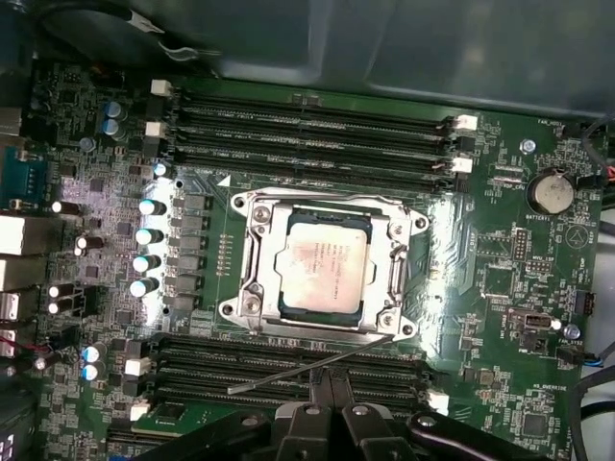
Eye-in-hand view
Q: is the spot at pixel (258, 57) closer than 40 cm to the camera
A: yes
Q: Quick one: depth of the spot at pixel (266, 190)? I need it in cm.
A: 19.8 cm
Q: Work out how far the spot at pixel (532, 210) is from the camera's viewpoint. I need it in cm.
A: 20.1 cm
